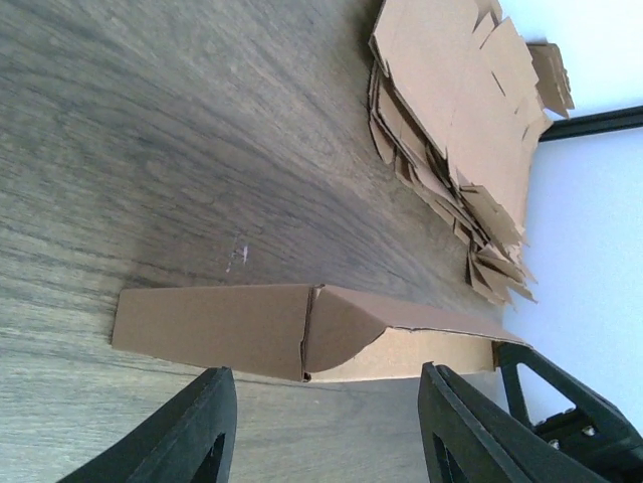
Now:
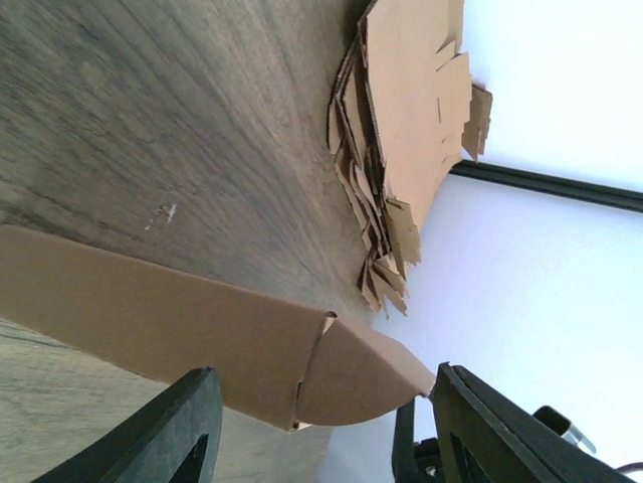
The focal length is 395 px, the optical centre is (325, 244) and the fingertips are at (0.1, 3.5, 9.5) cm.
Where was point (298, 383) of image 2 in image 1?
[300, 343]
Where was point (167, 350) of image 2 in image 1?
[217, 343]
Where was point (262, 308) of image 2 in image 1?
[270, 294]
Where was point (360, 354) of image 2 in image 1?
[342, 309]
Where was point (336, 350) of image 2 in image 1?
[325, 311]
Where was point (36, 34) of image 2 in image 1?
[112, 155]
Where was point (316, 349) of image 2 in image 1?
[311, 314]
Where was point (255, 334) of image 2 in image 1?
[267, 314]
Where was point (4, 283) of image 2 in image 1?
[128, 327]
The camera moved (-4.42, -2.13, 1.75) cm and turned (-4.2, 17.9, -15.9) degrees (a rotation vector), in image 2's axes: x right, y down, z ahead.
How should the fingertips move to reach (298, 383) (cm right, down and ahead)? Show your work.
In image 1: (300, 343)
Lens distortion: small
With the camera's turn undone = (300, 343) rotated by (4.2, -17.9, 15.9) degrees = (147, 291)
Parallax in x = 147 - 298 = -151 px
Pixels from centre = 147 - 325 = -178 px
Depth = (focal length * move right - pixels from centre * move ahead) / parallax = (395 * (-4.42) - (-178) * 1.75) / (-151) = (-1745.9 - (-311.5)) / (-151) = -1434.4 / (-151) = 9.5 cm
Right of the camera = (x - centre x) * depth / focal length = (298 - 325) * 9.5 / 395 = -0.6 cm
Down from the camera = (y - centre y) * depth / focal length = (383 - 244) * 9.5 / 395 = 3.3 cm
Offset = (right, down, depth) - fingertips = (-0.6, 3.3, 9.5) - (0.1, 3.5, 9.5) = (-0.7, -0.2, 0.0) cm
Would the fingertips close on that exact spot? yes
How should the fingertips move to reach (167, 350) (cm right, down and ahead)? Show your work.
In image 1: (217, 343)
Lens distortion: small
With the camera's turn undone = (217, 343) rotated by (4.2, -17.9, 15.9) degrees = (47, 269)
Parallax in x = 47 - 167 = -120 px
Pixels from centre = 47 - 325 = -278 px
Depth = (focal length * move right - pixels from centre * move ahead) / parallax = (395 * (-4.42) - (-278) * 1.75) / (-120) = (-1745.9 - (-486.5)) / (-120) = -1259.4 / (-120) = 10.5 cm
Right of the camera = (x - centre x) * depth / focal length = (167 - 325) * 10.5 / 395 = -4.2 cm
Down from the camera = (y - centre y) * depth / focal length = (350 - 244) * 10.5 / 395 = 2.8 cm
Offset = (right, down, depth) - fingertips = (-4.2, 2.8, 10.5) - (0.1, 3.5, 9.5) = (-4.3, -0.7, 1.0) cm
Would the fingertips close on that exact spot? maybe
